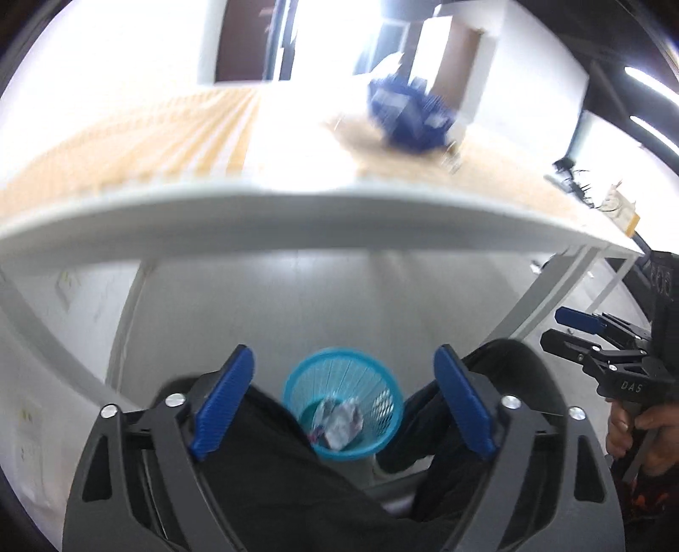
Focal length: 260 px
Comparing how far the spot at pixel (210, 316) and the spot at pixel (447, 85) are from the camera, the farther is the spot at pixel (447, 85).
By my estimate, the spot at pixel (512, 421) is 59 millimeters from the camera.
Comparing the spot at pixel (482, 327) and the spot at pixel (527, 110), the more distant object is the spot at pixel (527, 110).
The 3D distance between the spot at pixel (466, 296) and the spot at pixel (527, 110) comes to 2472 millimeters.
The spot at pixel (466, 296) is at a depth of 1177 millimeters.
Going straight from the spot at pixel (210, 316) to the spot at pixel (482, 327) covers 1126 millimeters.
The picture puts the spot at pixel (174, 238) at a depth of 128 millimeters.
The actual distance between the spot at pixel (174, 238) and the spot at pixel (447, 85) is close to 2817 millimeters.
